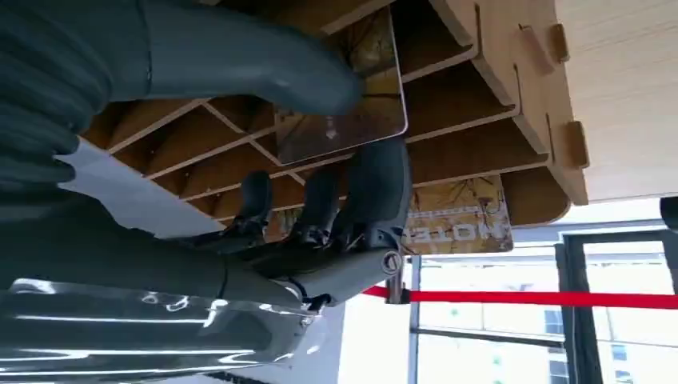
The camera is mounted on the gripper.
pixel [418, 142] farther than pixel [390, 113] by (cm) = 4.8
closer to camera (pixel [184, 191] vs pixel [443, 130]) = pixel [443, 130]
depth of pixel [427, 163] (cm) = 16.0
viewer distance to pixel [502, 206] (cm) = 15.8
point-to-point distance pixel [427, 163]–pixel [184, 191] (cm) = 15.2
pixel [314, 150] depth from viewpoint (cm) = 13.4
